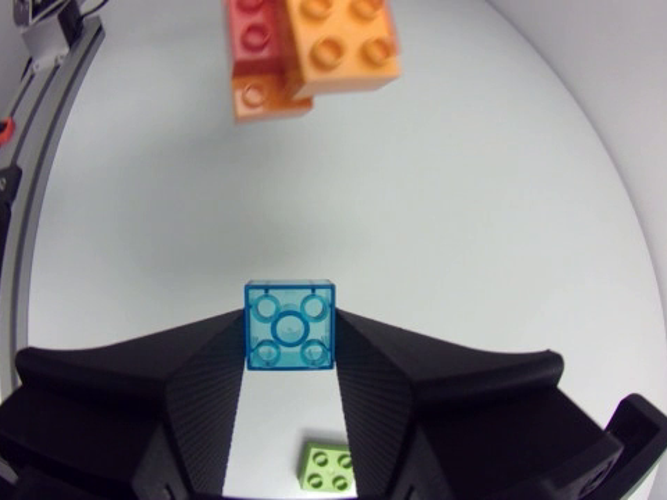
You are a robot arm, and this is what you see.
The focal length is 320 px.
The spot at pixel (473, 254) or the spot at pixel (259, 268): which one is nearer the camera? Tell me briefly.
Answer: The spot at pixel (259, 268) is closer.
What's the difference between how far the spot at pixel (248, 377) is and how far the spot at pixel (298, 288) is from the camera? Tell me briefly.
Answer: Estimated 3.1 in.
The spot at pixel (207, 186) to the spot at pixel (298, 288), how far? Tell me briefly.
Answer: 6.4 in or so.
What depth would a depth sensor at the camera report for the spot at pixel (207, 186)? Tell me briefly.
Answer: It's 9.2 in away.
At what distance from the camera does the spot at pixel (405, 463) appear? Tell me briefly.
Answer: Close to 1.7 in.
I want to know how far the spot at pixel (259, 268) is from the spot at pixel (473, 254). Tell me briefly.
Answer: Roughly 7.2 in in a straight line.
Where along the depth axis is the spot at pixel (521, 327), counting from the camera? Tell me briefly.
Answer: Roughly 9.7 in.
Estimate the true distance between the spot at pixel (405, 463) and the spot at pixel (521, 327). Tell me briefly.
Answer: Straight line: 10.3 in.
